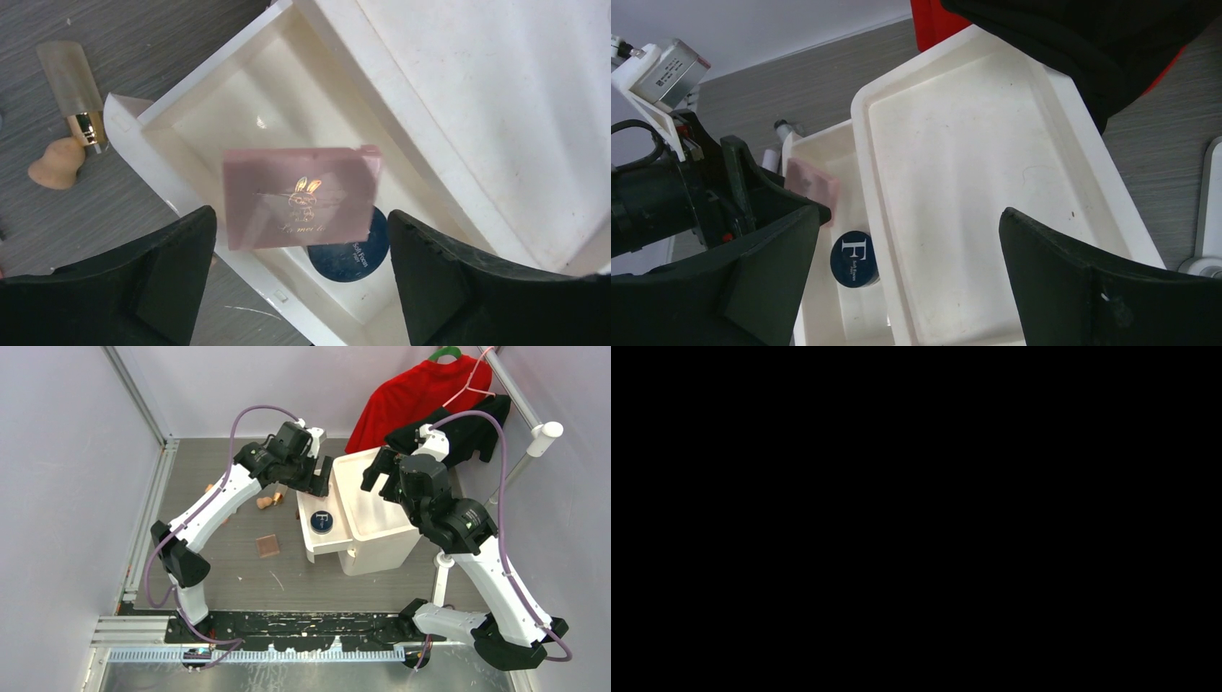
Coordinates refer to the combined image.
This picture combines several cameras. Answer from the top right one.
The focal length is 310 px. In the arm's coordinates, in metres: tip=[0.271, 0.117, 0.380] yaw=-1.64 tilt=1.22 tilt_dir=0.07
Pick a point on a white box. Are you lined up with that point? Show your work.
White box: at (971, 180)
Spot straight below the gripper: (959, 243)
Error right in the image ≈ 0.013 m
Error up in the image ≈ 0.053 m
Image right, in the arm's axes = (cos(yaw), sin(yaw)) = (cos(-1.64), sin(-1.64)) = (-0.069, -0.998)
Image up, in the arm's axes = (-sin(yaw), cos(yaw)) = (0.998, -0.069)
Move = error right × image right + error up × image up = 0.013 × (-0.069, -0.998) + 0.053 × (0.998, -0.069) = (0.052, -0.017) m
Goal = tip + move = (0.271, 0.117) + (0.052, -0.017) = (0.323, 0.100) m
Distance to move = √(0.052² + (-0.017)²) = 0.055 m
Lined up (within 0.02 m)? 0.055 ≥ 0.02, so no
